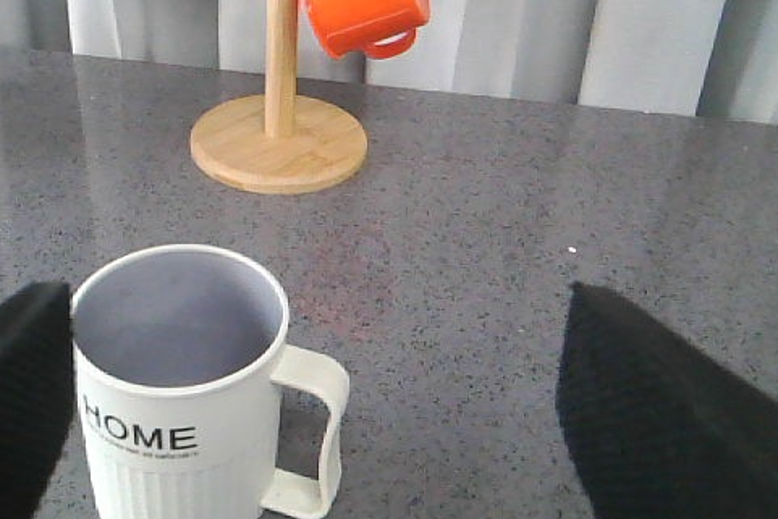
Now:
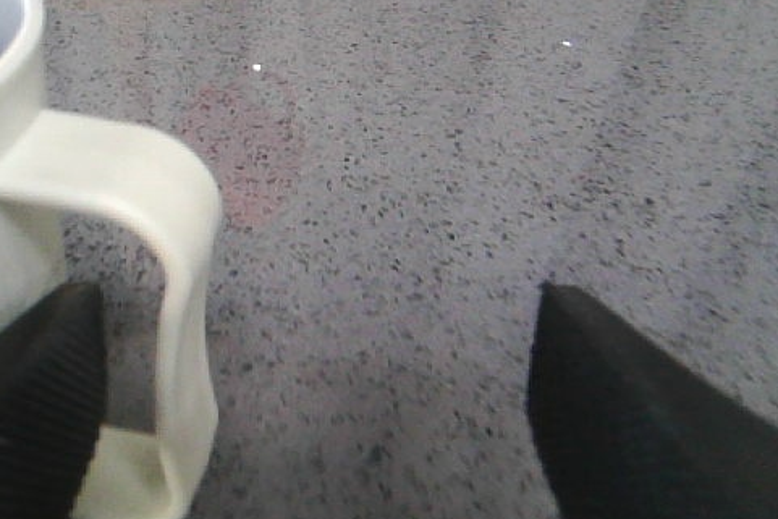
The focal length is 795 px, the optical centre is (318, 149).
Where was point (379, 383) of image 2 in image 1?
[419, 468]
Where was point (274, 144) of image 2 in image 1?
[372, 316]
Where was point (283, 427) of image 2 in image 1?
[369, 485]
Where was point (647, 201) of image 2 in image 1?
hidden
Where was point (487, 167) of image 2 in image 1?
[500, 341]
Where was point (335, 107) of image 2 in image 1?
[411, 291]
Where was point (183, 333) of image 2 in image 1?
[331, 440]
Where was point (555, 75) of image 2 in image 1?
[558, 273]
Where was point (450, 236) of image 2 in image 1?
[470, 386]
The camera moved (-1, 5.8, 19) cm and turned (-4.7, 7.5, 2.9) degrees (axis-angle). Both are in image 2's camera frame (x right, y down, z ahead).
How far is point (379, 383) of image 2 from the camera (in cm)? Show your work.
Match in image 1: (419, 468)
Lens distortion: small
With the camera's turn undone = (419, 468) rotated by (4.7, -7.5, -2.9) degrees = (327, 389)
Disparity in x = 327 − 379 = -52 px
Pixels from centre = 327 − 318 = 9 px
Depth = (focal length × move right − pixels from centre × move ahead) / disparity = (795 × (-1) − 9 × 19) / (-52) = (-795 − 171) / (-52) = -966 / (-52) = 18.6 cm
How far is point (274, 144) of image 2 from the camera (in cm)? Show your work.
Match in image 1: (372, 316)
Lens distortion: small
With the camera's turn undone = (372, 316) rotated by (4.7, -7.5, -2.9) degrees = (274, 248)
Disparity in y = 248 − 144 = 104 px
Pixels from centre = 248 − 149 = 99 px
Depth = (focal length × move down − pixels from centre × move ahead) / disparity = (795 × 5.8 − 99 × 19) / 104 = (4611 − 1881) / 104 = 2730 / 104 = 26.2 cm
